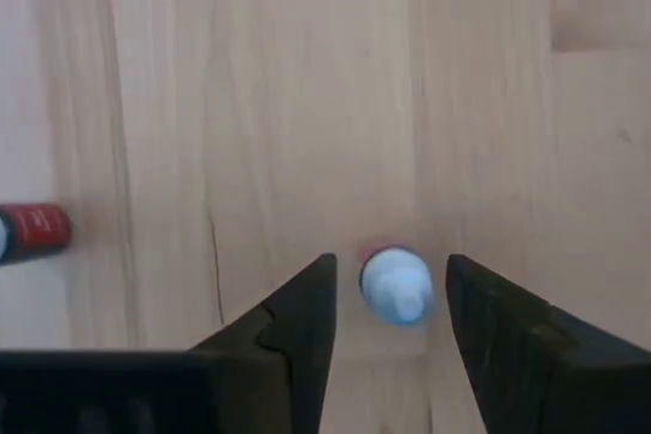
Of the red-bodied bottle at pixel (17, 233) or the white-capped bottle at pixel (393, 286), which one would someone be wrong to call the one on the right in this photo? the red-bodied bottle
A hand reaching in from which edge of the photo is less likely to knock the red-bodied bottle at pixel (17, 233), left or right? right
